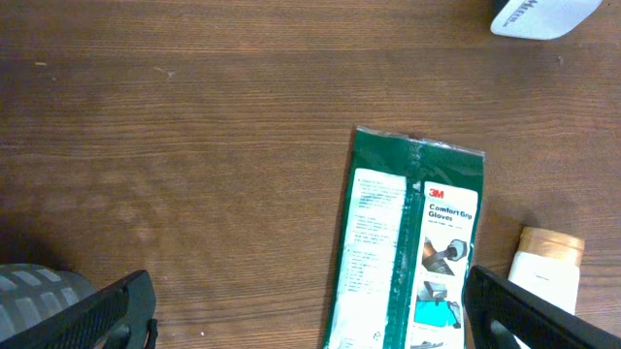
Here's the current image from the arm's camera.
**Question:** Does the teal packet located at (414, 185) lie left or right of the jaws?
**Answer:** right

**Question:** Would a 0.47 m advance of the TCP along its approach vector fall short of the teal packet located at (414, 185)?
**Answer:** No.

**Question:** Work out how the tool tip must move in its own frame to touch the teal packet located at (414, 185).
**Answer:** Right by 0.104 m, then down by 0.076 m, then forward by 0.208 m.

